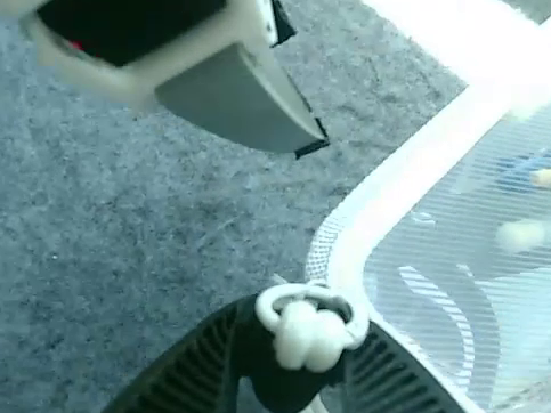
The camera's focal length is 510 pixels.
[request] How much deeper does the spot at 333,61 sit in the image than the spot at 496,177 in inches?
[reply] 1.7
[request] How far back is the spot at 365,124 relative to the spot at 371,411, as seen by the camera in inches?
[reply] 5.9
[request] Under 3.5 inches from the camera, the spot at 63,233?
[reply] no
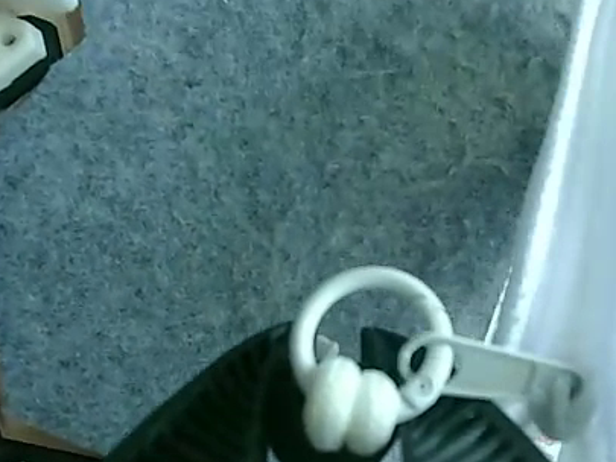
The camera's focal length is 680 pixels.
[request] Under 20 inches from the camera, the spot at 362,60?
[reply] yes
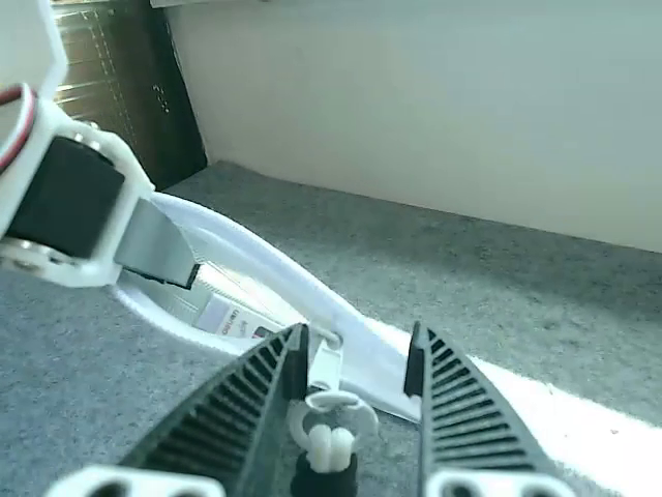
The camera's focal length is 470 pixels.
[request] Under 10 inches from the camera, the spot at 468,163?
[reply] no
